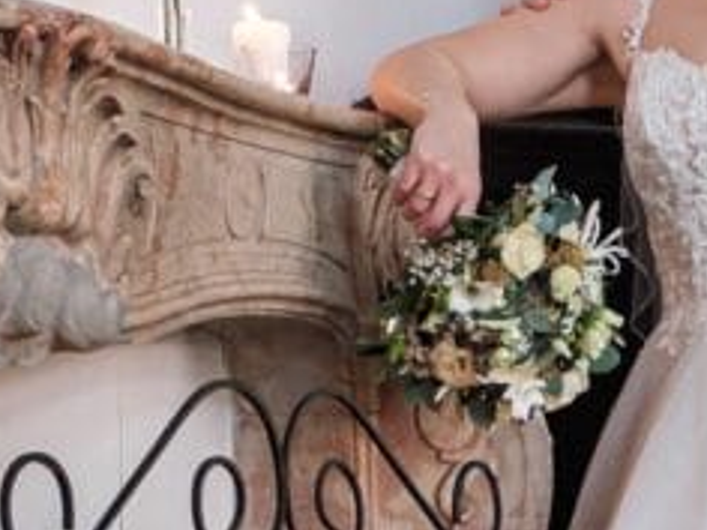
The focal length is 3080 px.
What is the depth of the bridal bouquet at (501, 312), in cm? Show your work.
Edges: (544, 169), (543, 421)
Actual size ≈ 25.6 cm
Size in the image = √((544 - 543)² + (421 - 169)²) = 252 px
Depth = focal length · actual size / size in the image = 3080 · 25.6 / 252 = 312.9 cm
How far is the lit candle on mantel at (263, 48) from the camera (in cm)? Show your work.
Edges: (257, 5), (257, 87)
Actual size ≈ 8.8 cm
Size in the image = 87 - 5 = 82 px
Depth = focal length · actual size / size in the image = 3080 · 8.8 / 82 = 330.5 cm
